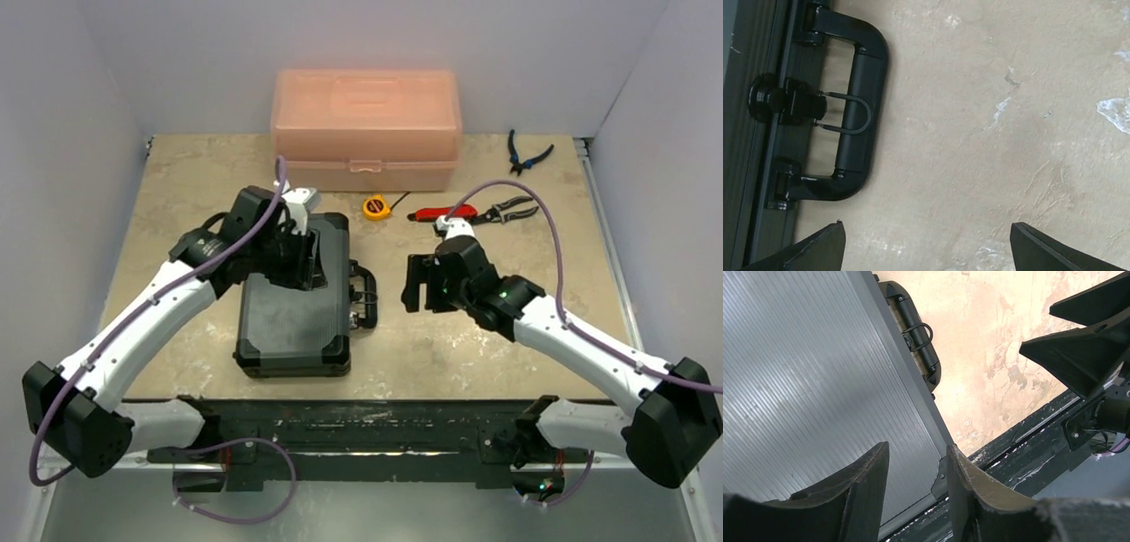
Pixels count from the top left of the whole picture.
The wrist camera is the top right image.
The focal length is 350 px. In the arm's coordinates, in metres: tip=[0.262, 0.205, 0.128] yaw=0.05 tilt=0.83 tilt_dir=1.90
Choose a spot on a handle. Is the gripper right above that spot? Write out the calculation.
Handle: pixel (856, 118)
Spot straight below the gripper: (972, 198)
Gap right in the image ≈ -0.083 m
Gap up in the image ≈ 0.060 m
Image right, in the arm's axes = (cos(yaw), sin(yaw)) = (cos(0.05), sin(0.05)) = (0.999, 0.050)
Image up, in the arm's axes = (-sin(yaw), cos(yaw)) = (-0.050, 0.999)
Move = gap right × image right + gap up × image up = -0.083 × (0.999, 0.050) + 0.060 × (-0.050, 0.999) = (-0.086, 0.056) m
New position = tip + move = (0.262, 0.205) + (-0.086, 0.056) = (0.176, 0.261) m
Length of the move = √((-0.086)² + 0.056²) = 0.103 m
Lined up (within 0.02 m)? 0.103 ≥ 0.02, so no
